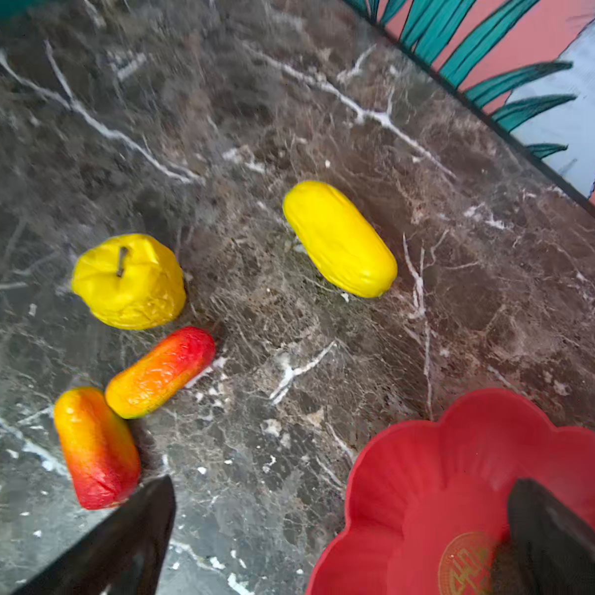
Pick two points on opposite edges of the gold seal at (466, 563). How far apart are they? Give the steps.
Real span ≈ 4.2 cm
Edge pixels: (439, 563), (492, 563)
Span in the image = 492 - 439 = 53 px
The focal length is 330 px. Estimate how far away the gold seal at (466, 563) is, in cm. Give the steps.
Depth = focal length × real span / span in the image = 330 × 4.2 / 53 = 26.2 cm
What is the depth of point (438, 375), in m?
0.30
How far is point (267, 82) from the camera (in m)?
0.37
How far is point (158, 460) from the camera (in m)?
0.26
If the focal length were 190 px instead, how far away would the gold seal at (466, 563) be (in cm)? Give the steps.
Depth = focal length × real span / span in the image = 190 × 4.2 / 53 = 15.1 cm
